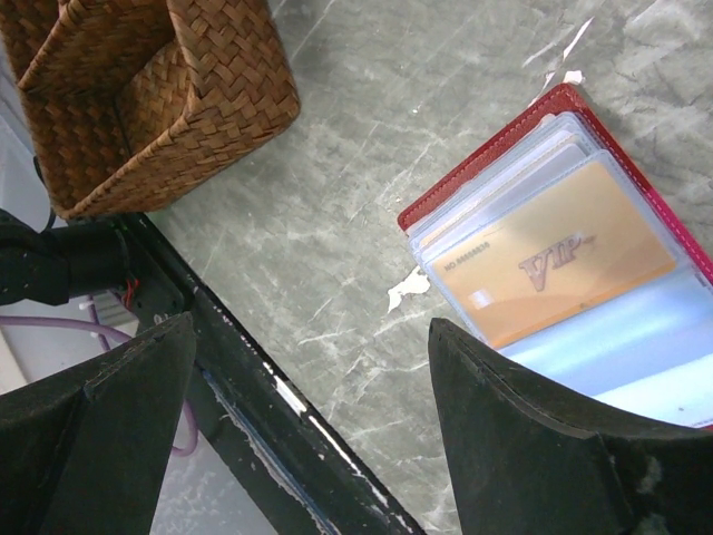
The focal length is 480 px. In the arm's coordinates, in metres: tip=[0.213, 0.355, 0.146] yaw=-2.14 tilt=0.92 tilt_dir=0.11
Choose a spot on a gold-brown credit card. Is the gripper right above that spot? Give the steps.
Gold-brown credit card: pixel (549, 261)
Going straight down, the gripper lands at: (460, 268)
Offset right in the picture ≈ 0.039 m
Offset up in the picture ≈ 0.008 m
Picture right, in the arm's axes = (cos(yaw), sin(yaw)) = (cos(-2.14), sin(-2.14)) = (-0.539, -0.842)
Picture up, in the arm's axes = (-sin(yaw), cos(yaw)) = (0.842, -0.539)
Move = offset right * picture right + offset up * picture up = 0.039 * (-0.539, -0.842) + 0.008 * (0.842, -0.539) = (-0.014, -0.037) m
Target = tip + move = (0.213, 0.355) + (-0.014, -0.037) = (0.199, 0.318) m
Distance to move = sqrt((-0.014)^2 + (-0.037)^2) = 0.040 m
Lined up (within 0.02 m)? 0.040 >= 0.02, so no
